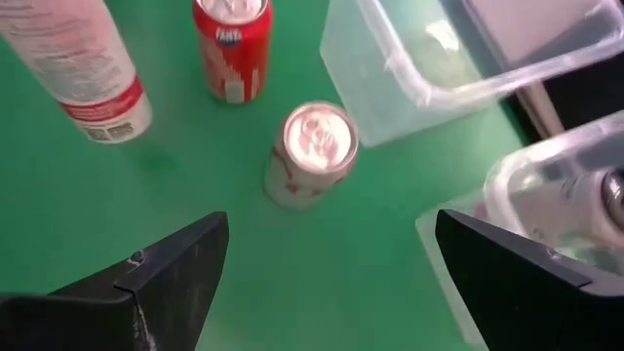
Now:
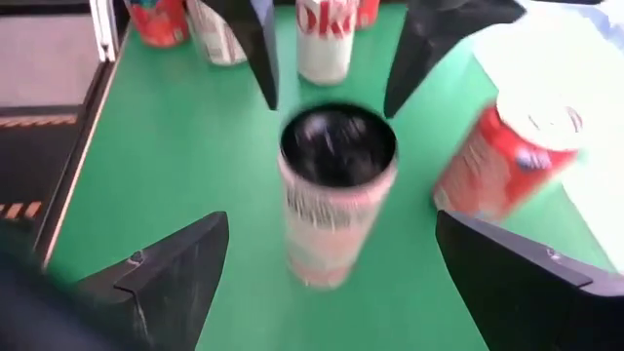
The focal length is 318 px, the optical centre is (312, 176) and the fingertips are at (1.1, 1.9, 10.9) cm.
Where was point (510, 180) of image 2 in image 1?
[225, 57]
